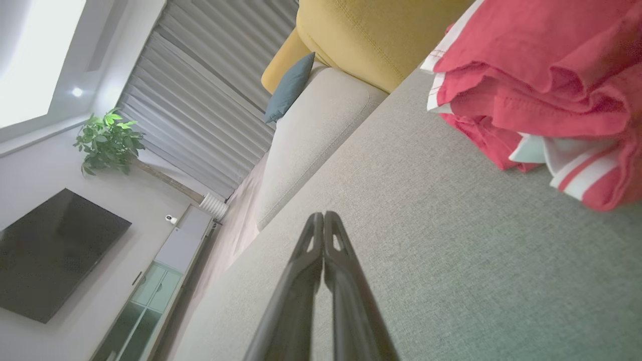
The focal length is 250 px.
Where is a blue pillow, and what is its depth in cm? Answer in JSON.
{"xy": [290, 87], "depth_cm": 165.1}
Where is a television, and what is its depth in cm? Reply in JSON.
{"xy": [55, 251], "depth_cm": 203.0}
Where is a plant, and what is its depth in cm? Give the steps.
Position in the image: (108, 142)
Opposite edges: (90, 174), (124, 121)
Span in the image = √((124 - 90)² + (174 - 121)²) = 63 px
Physical span ≈ 76.6 cm
Depth = focal length × physical span / span in the image = 250 × 76.6 / 63 = 304.0 cm
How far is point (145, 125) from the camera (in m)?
3.646
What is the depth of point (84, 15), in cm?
241.2
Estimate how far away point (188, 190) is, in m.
3.509
